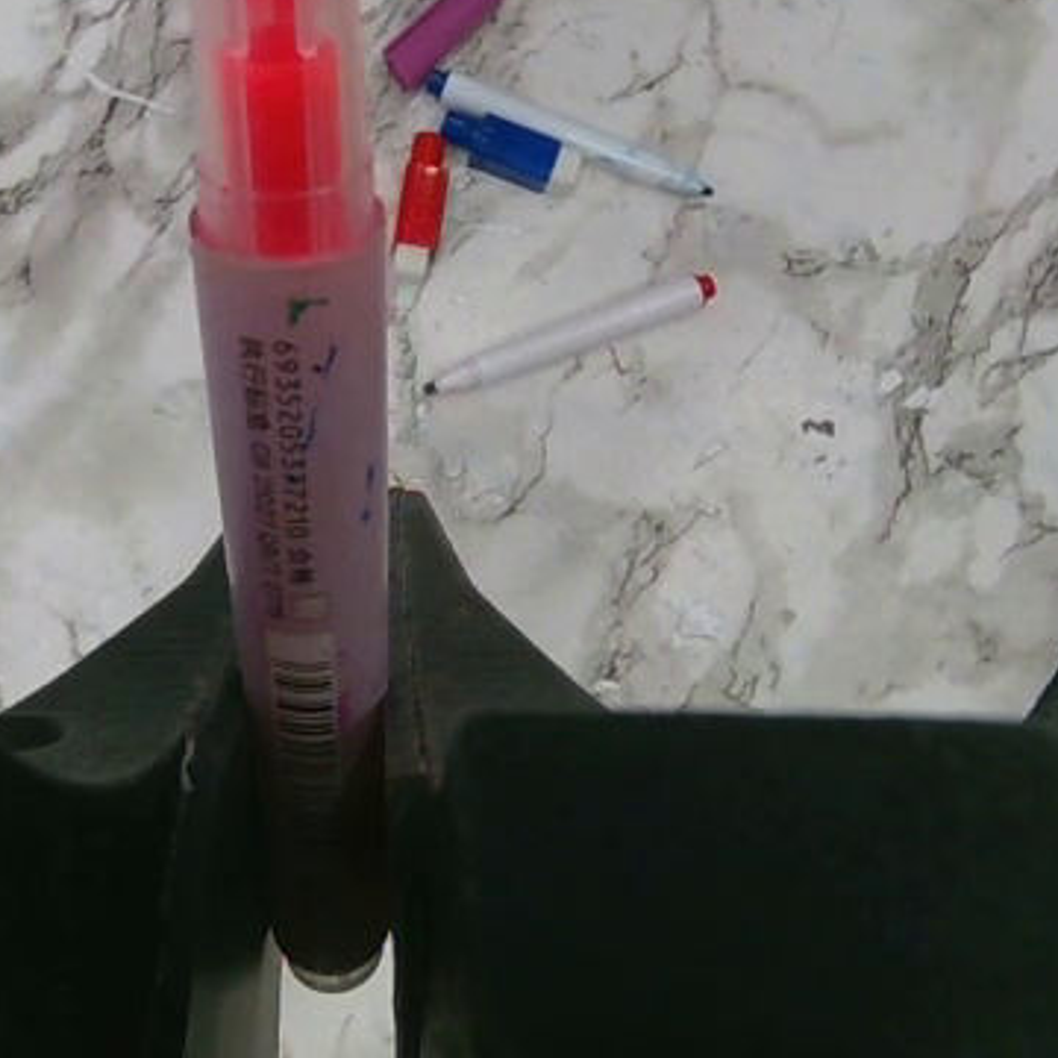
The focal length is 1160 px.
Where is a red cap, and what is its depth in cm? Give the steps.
Location: (421, 195)
Edges: (416, 249), (432, 132)
Apparent span = √((432 − 416)² + (249 − 132)²) = 118 px
True span ≈ 3.3 cm
Depth = focal length × true span / apparent span = 1160 × 3.3 / 118 = 32.4 cm
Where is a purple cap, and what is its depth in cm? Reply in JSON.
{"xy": [445, 27], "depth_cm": 32.3}
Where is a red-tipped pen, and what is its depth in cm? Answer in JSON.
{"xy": [565, 333], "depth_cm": 31.6}
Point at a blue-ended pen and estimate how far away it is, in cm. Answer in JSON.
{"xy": [580, 139], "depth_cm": 32.4}
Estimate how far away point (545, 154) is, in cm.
31.7
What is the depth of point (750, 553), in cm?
31.3
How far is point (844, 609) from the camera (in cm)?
31.3
